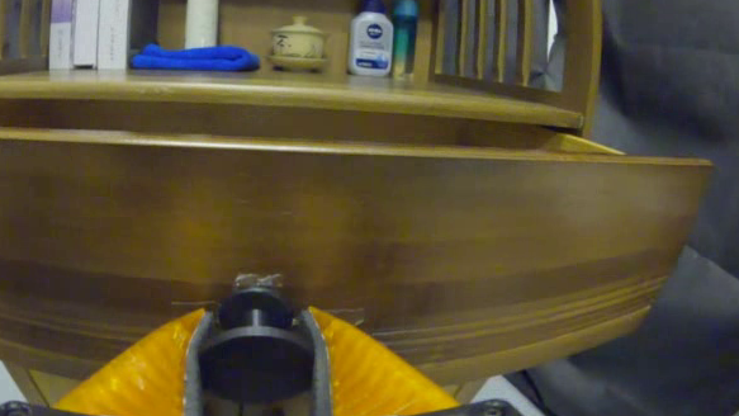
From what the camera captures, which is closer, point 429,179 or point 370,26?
point 429,179

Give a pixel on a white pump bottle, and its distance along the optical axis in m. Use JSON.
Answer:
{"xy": [202, 1], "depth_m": 0.441}

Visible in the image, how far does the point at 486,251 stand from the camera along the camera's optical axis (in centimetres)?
16.8

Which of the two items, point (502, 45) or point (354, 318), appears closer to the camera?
point (354, 318)

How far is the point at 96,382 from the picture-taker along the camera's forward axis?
0.267 feet

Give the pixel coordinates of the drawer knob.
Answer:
(254, 320)

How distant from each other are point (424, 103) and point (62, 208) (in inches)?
9.01

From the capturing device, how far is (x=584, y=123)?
1.001 feet

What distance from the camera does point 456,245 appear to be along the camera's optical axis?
162 mm

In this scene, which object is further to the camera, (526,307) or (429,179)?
(526,307)

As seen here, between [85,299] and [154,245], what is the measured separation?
48 mm

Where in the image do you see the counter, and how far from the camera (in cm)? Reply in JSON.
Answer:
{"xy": [265, 90], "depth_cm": 24.2}

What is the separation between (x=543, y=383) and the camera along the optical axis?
76.4 centimetres

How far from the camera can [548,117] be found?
0.30m

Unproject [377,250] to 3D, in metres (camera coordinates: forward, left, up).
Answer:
(0.153, -0.003, -0.018)

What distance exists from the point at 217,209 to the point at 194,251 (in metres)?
0.02

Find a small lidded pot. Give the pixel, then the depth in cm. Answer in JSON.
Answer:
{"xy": [298, 45], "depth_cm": 47.3}

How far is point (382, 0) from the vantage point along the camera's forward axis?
1.774 feet

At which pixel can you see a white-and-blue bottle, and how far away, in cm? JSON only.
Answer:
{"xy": [370, 38], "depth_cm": 52.6}

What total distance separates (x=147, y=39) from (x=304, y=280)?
18.56 inches

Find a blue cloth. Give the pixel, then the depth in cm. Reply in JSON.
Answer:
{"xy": [194, 58], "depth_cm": 38.9}

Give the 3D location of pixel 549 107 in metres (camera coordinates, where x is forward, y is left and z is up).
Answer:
(0.328, -0.166, 0.093)

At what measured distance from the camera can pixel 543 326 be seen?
0.673ft
